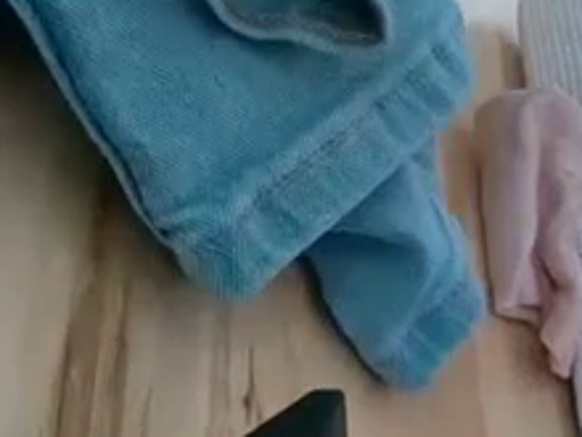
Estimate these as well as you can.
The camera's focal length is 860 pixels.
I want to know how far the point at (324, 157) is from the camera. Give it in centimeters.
17.4

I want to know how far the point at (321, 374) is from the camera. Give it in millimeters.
194

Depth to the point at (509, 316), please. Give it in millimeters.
266

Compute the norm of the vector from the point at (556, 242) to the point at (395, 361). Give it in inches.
3.9

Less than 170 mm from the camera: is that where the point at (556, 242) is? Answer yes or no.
no

